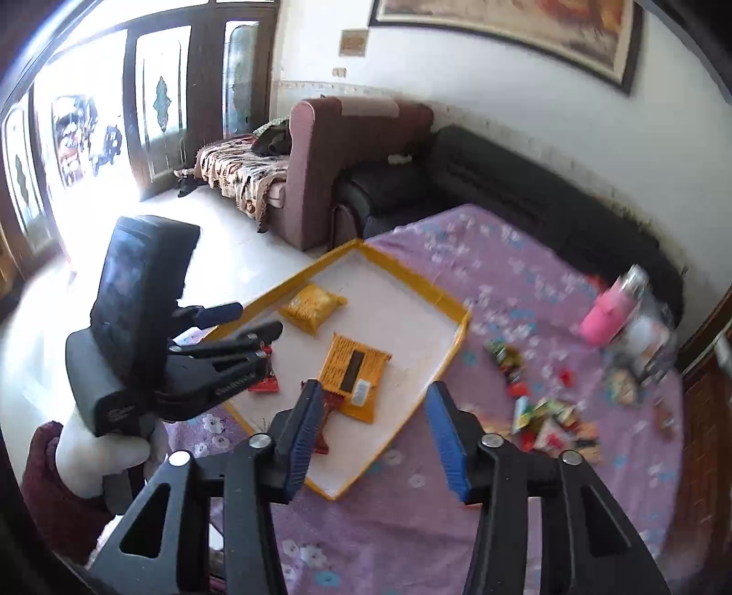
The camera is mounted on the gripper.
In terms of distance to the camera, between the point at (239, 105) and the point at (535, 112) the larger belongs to the point at (239, 105).
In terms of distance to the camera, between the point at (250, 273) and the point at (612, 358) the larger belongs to the point at (250, 273).
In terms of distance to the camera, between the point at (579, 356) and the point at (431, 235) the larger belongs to the point at (431, 235).
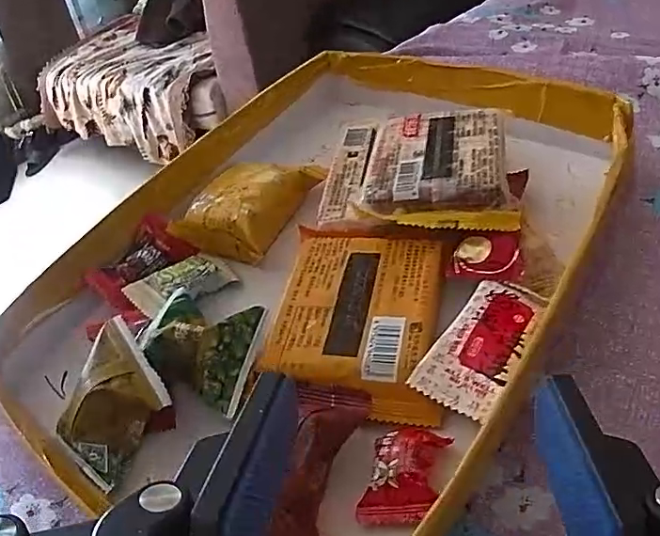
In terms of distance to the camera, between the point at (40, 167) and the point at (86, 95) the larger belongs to the point at (40, 167).
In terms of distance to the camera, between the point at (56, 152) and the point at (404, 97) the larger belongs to the point at (56, 152).
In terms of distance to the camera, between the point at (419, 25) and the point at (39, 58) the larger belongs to the point at (39, 58).
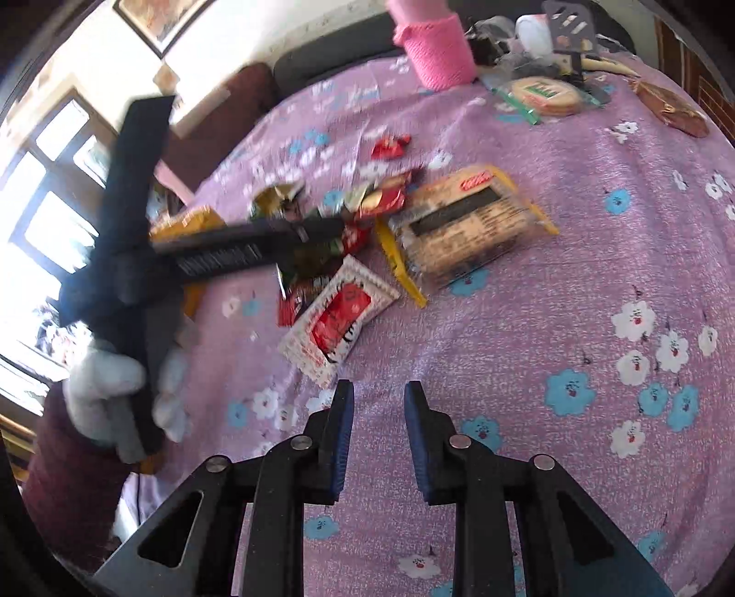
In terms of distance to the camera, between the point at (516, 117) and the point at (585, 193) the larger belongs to the point at (516, 117).
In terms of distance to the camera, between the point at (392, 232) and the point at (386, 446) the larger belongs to the point at (392, 232).
